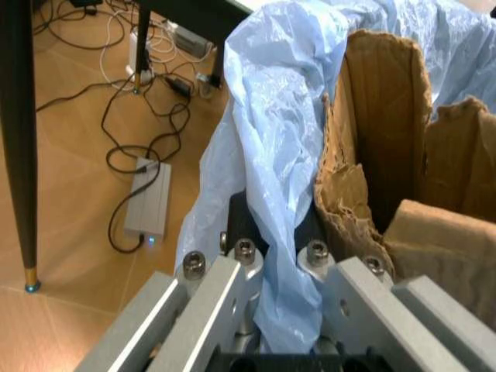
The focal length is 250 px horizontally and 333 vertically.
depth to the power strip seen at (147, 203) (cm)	92
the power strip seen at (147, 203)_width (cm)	12
